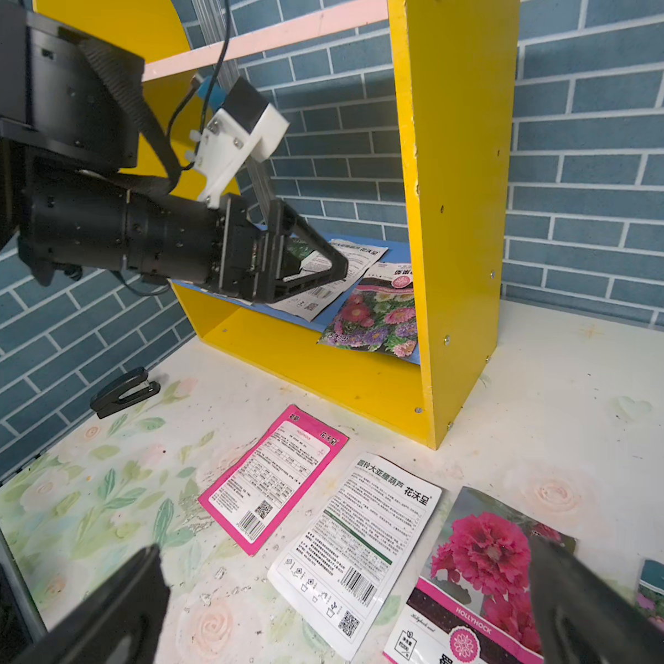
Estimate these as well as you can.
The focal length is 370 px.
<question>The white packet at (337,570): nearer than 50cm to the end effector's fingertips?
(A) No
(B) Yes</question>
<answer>B</answer>
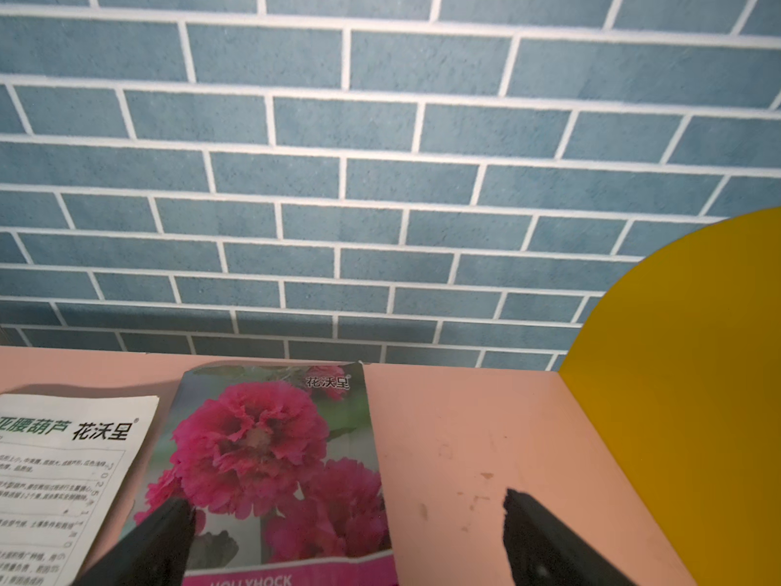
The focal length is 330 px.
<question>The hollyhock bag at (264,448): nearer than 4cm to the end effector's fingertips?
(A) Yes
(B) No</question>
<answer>B</answer>
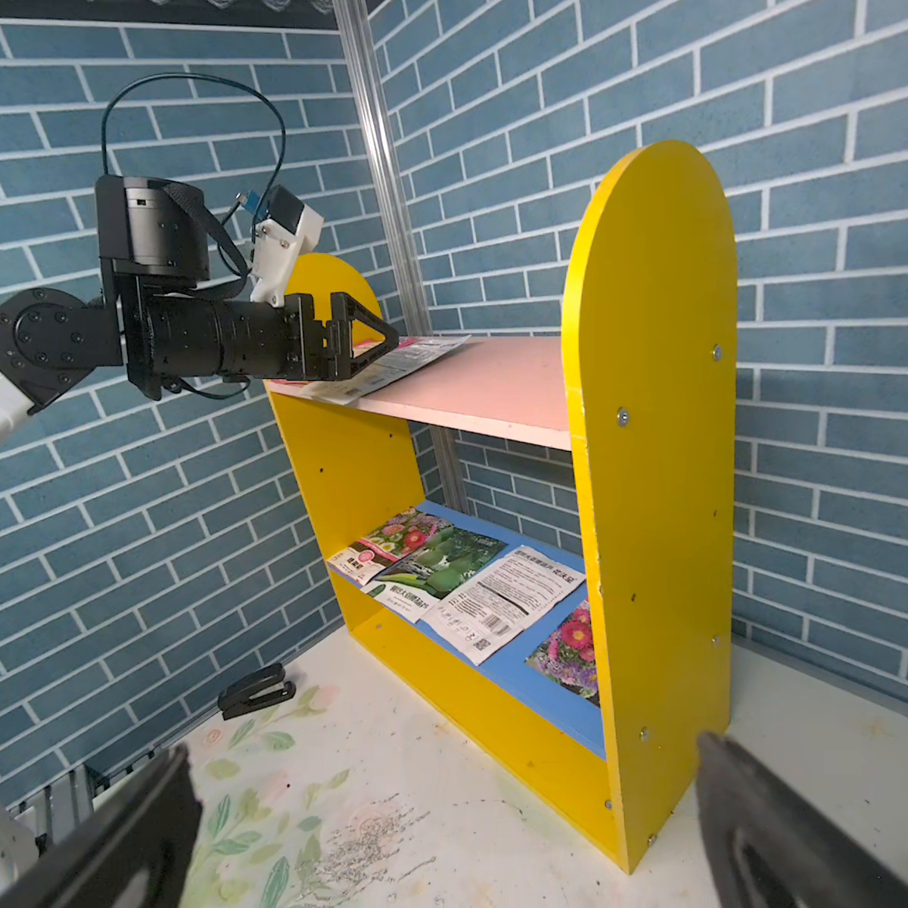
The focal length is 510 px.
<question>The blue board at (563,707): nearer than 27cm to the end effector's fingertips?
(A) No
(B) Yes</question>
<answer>A</answer>
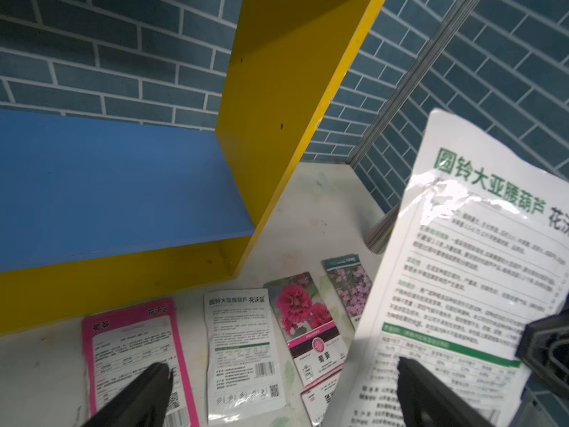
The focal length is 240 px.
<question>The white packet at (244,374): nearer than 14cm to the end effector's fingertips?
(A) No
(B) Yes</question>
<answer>A</answer>
